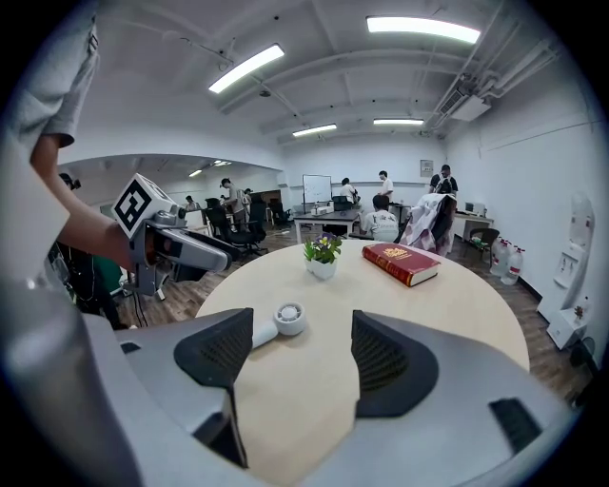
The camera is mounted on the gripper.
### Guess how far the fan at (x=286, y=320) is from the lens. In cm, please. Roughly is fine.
~28 cm

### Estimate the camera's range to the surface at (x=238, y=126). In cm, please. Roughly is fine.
~322 cm

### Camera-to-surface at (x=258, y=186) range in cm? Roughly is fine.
~544 cm

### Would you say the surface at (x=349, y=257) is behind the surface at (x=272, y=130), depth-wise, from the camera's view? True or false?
False

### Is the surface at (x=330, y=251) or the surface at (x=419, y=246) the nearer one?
The surface at (x=330, y=251)

